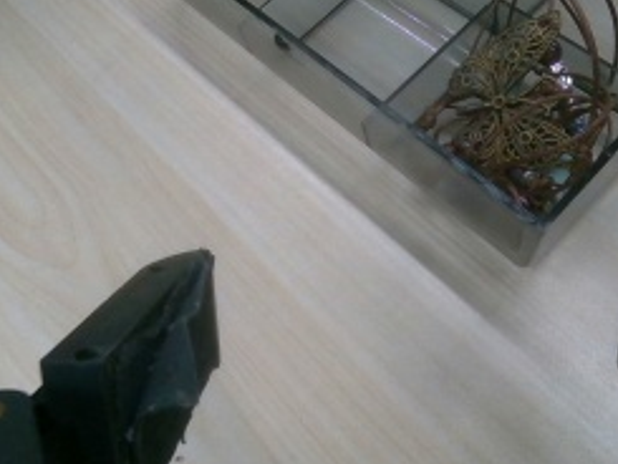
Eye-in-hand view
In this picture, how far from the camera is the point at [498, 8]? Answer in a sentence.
The camera is 6.7 inches from the point at [498, 8].

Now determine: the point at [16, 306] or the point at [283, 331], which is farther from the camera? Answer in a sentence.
My answer is the point at [16, 306].

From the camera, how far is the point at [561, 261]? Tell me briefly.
About 6.2 inches from the camera.

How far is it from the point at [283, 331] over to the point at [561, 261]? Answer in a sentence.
It's about 3.4 inches.

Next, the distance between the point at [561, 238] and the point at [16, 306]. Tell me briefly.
About 7.1 inches apart.

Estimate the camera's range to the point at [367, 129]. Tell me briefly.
Maybe 6.4 inches.

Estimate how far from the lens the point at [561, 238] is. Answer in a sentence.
That's 6.3 inches.

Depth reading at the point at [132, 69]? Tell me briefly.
Depth: 8.9 inches.

